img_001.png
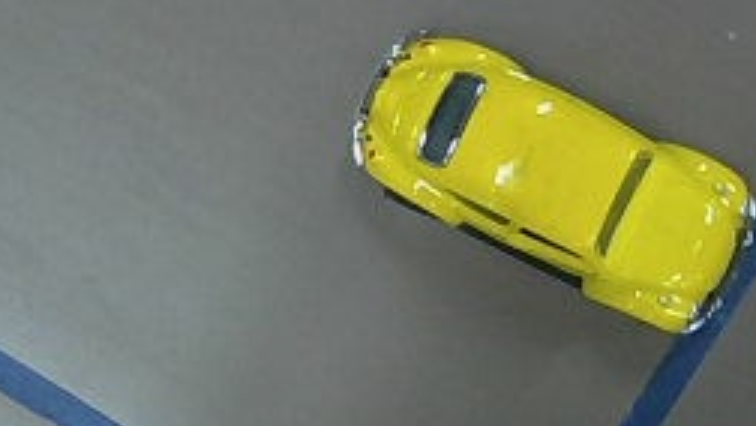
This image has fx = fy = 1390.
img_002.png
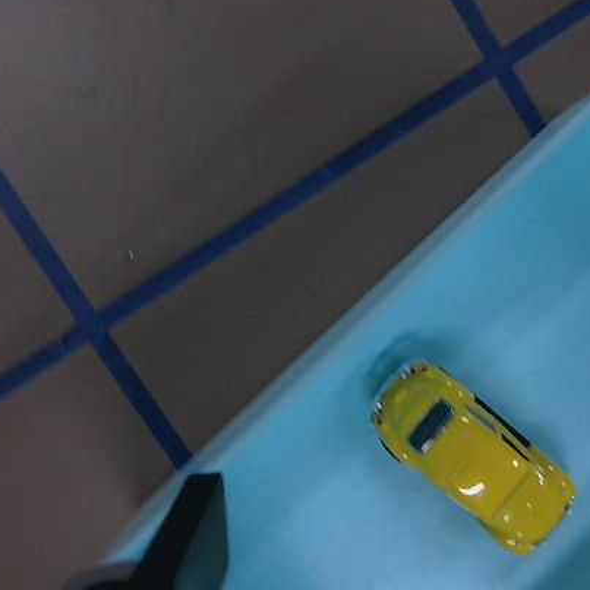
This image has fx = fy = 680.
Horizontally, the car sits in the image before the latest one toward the right.
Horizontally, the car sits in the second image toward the right.
